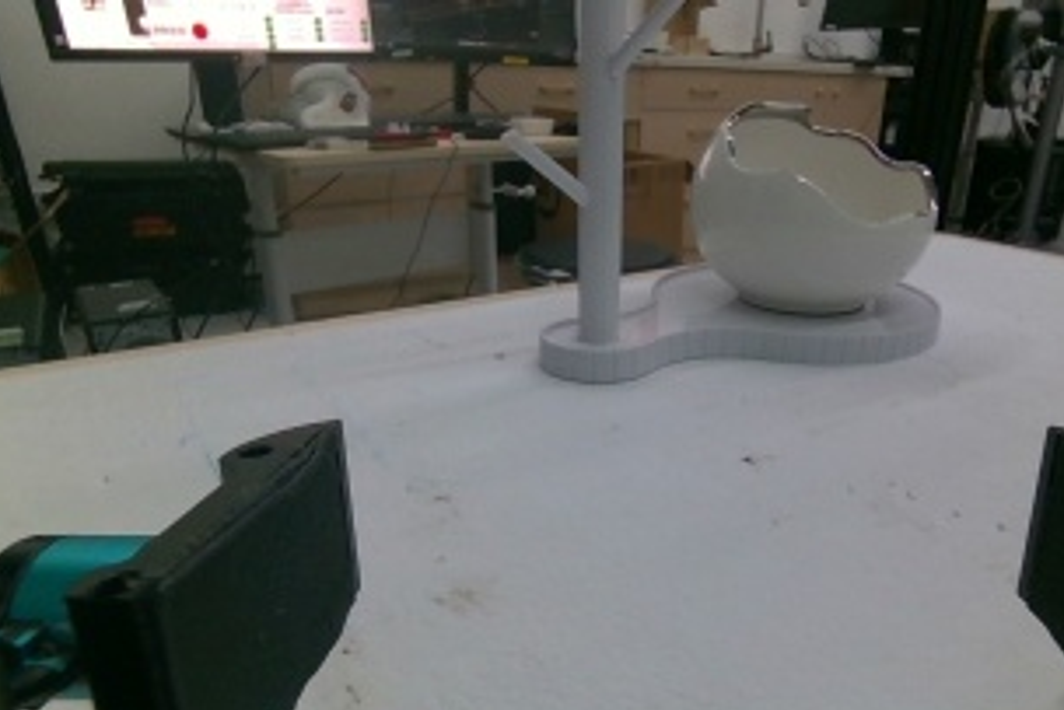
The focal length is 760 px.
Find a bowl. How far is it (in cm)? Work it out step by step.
Location: (810, 211)
Edges: (702, 165), (907, 271)
Size in the image = sqrt((907 - 702)**2 + (271 - 165)**2) = 231 px
Real size ~ 12.3 cm
Depth = focal length * real size / size in the image = 760 * 12.3 / 231 = 40.5 cm
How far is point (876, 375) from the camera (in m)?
0.373
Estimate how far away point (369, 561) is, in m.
0.220
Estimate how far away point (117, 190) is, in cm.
181.2
